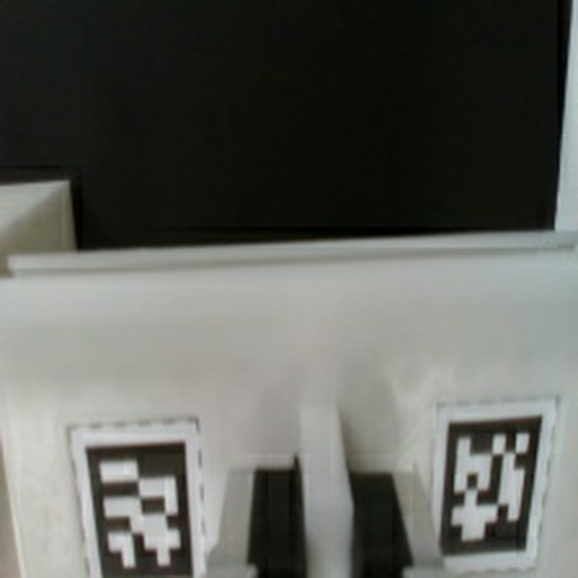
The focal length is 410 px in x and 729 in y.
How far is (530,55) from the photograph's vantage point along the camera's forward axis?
14.3 cm

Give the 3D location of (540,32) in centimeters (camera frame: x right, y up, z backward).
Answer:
(8.6, 4.9, -14.2)

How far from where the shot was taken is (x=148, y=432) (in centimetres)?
11.1

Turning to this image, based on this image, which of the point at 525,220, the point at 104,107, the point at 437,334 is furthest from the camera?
the point at 525,220

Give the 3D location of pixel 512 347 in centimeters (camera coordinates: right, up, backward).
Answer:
(5.9, -1.0, -11.1)

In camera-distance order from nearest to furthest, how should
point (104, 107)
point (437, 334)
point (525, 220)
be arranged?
point (437, 334)
point (104, 107)
point (525, 220)

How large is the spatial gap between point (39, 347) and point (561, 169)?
17.3 cm

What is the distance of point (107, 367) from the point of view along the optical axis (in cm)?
10.7

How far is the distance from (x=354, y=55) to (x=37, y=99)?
101 mm

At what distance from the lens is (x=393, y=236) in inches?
5.80

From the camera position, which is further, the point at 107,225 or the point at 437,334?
the point at 107,225

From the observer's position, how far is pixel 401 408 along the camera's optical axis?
0.370 ft

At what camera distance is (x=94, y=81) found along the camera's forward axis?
0.128 meters

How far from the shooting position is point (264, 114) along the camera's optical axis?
0.444 ft

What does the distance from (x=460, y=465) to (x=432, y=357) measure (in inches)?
0.87

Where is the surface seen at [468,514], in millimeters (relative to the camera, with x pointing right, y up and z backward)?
(51, -38, -120)

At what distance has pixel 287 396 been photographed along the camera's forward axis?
111 mm

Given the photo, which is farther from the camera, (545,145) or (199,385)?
(545,145)

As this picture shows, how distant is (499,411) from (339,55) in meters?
0.079

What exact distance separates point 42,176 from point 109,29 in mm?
34

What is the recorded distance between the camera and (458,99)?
142mm

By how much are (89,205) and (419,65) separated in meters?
0.113

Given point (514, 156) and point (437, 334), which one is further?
point (514, 156)
